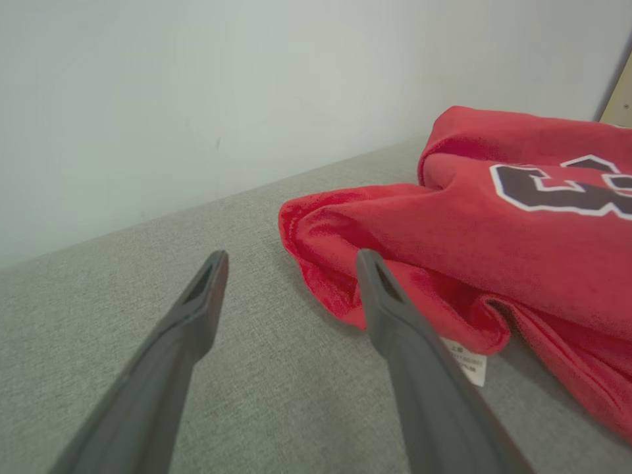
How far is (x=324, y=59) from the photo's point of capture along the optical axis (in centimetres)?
46.4

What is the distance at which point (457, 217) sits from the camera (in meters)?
0.149

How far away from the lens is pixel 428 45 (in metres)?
0.557

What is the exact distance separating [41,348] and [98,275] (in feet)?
0.203

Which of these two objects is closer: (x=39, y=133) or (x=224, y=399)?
(x=224, y=399)

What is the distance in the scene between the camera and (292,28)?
0.420 metres

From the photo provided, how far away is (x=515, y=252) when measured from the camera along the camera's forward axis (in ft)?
0.458

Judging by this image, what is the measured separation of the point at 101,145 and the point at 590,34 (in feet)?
3.565

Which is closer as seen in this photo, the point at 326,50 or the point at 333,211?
the point at 333,211

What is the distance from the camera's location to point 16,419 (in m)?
0.121

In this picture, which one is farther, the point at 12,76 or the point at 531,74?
the point at 531,74

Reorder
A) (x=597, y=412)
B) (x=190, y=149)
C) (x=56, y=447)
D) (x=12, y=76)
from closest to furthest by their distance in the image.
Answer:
(x=56, y=447) < (x=597, y=412) < (x=12, y=76) < (x=190, y=149)

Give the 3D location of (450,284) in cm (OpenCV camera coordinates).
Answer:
(6.6, 2.4, 16.3)

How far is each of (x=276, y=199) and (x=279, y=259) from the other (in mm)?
96

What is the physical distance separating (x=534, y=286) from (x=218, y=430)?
145mm

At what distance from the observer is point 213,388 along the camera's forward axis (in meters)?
0.140

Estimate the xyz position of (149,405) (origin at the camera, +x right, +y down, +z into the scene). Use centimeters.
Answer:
(-3.4, 3.4, 6.0)

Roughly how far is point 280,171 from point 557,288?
0.422 metres

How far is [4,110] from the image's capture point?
289 mm

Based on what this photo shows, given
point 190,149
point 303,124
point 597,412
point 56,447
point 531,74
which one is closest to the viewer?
point 56,447

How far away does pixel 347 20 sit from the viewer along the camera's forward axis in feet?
1.498

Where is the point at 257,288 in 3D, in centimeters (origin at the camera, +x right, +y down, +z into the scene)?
(-3.6, 3.2, 19.4)

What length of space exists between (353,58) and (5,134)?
455mm
